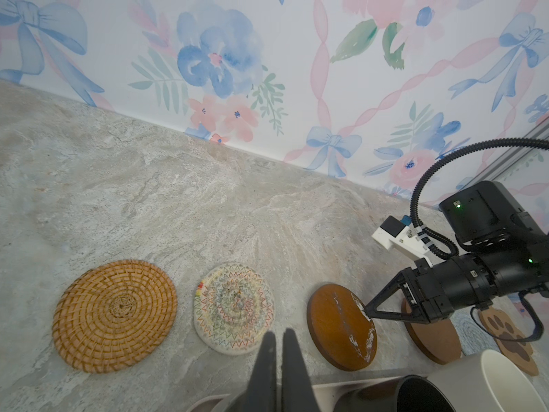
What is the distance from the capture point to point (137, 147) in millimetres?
399

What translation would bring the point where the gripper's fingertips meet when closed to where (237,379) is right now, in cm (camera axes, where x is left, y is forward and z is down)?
(3.9, 15.1, 12.1)

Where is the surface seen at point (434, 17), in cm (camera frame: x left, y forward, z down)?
(-28.9, 42.3, -31.8)

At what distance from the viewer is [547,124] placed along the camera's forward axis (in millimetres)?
588

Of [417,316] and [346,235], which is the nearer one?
[417,316]

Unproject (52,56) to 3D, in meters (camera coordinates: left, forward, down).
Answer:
(0.368, 0.390, -0.232)

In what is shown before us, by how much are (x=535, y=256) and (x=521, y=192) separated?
56.1 cm

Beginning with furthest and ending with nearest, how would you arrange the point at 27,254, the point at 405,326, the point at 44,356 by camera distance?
the point at 405,326, the point at 27,254, the point at 44,356

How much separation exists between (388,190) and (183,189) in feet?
1.964

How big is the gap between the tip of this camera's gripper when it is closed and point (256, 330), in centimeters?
20.6

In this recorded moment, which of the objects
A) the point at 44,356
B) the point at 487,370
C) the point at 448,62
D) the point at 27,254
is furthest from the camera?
the point at 448,62

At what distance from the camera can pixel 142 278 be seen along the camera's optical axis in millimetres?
267

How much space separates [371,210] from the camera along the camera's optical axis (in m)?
0.574

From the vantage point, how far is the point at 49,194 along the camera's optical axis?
292 millimetres

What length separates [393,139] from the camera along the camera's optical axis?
588mm

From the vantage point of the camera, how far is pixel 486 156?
0.662 metres

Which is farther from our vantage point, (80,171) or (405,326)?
(405,326)

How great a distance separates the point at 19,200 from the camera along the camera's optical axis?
0.273 m

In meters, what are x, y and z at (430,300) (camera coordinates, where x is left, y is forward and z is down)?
(-0.191, 0.278, 0.108)

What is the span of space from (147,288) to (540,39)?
81.1 centimetres

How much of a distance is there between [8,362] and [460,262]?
47.7 centimetres

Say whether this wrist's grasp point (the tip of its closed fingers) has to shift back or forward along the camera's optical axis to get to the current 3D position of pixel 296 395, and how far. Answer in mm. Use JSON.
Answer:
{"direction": "back", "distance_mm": 30}

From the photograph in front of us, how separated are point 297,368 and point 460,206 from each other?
1.093ft

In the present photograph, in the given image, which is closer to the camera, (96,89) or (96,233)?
(96,233)

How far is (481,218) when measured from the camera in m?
0.284

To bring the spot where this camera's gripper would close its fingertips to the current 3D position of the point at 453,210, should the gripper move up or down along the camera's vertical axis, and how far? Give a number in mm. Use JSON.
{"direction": "up", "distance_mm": 47}

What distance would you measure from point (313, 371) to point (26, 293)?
31.4cm
